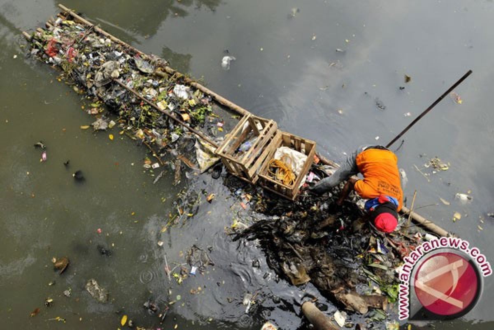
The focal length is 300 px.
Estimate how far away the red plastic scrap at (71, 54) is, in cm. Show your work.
Endpoints: (71, 46), (70, 61)
Physical size ≈ 33.1 cm
Size in the image = √((71 − 70)² + (61 − 46)²) = 15 px
Distance = focal length × physical size ÷ size in the image = 300 × 33.1 ÷ 15 = 662.0 cm
